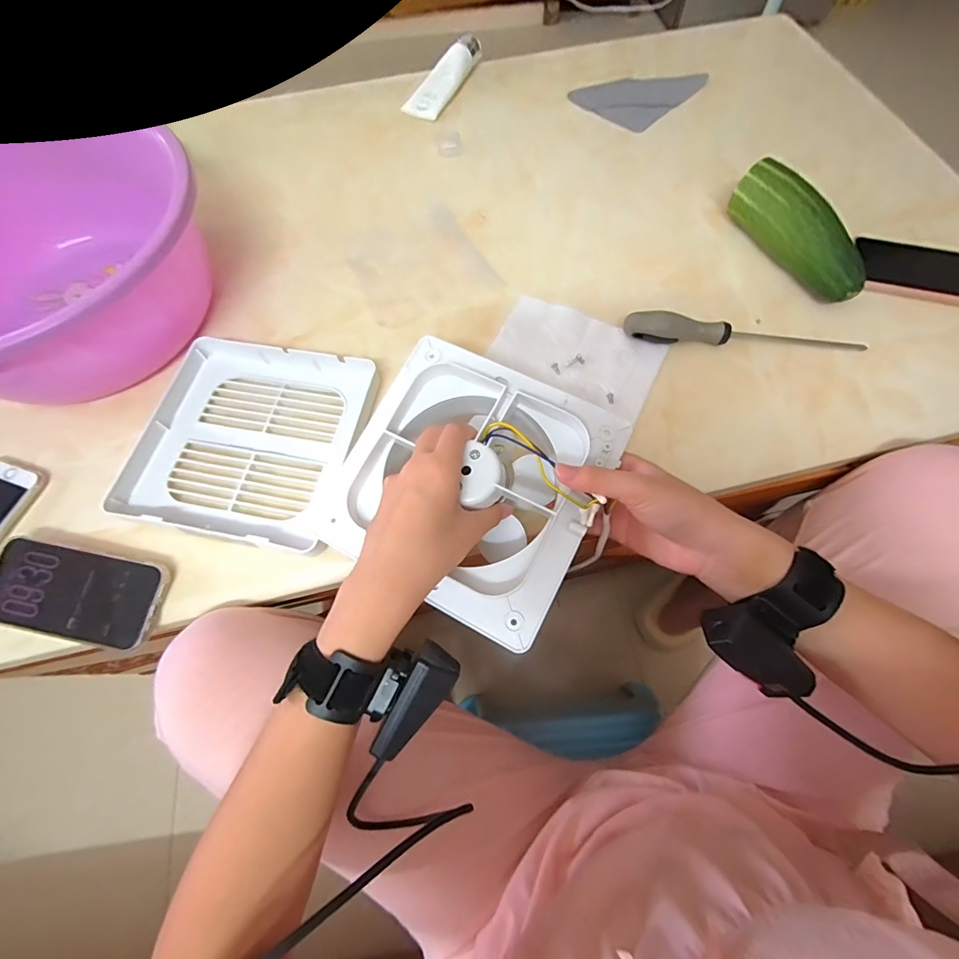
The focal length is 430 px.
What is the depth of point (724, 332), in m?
0.441
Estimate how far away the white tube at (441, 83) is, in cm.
65.5
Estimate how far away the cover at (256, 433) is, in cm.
42.4
